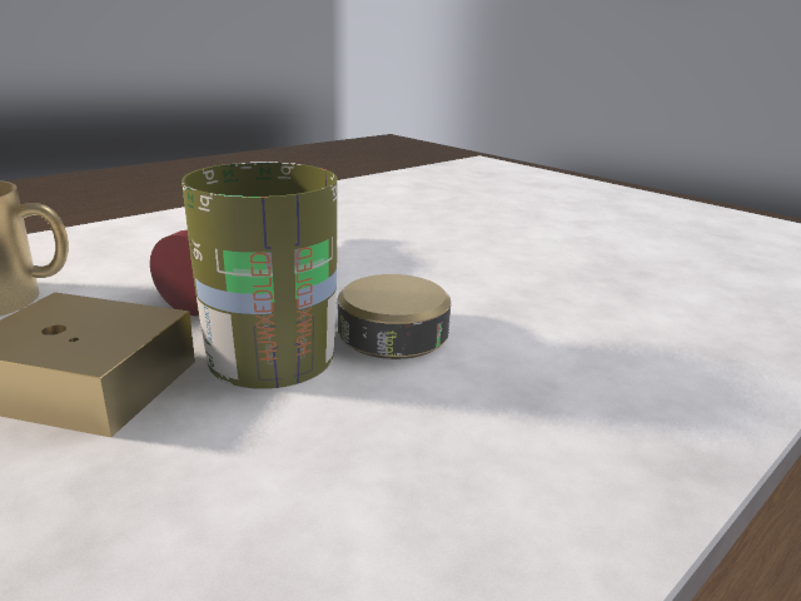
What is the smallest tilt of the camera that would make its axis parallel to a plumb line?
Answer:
~66°.
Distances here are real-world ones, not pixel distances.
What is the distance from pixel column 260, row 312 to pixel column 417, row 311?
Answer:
~11.4 cm.
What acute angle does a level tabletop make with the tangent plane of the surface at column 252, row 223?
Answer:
~90°.
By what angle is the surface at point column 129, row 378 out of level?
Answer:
~90°.
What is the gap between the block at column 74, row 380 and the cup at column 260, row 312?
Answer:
~0.6 cm.
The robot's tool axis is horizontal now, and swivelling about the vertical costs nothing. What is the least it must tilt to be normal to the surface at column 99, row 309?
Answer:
~90°.
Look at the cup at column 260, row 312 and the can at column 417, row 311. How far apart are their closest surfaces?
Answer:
~0.7 cm.
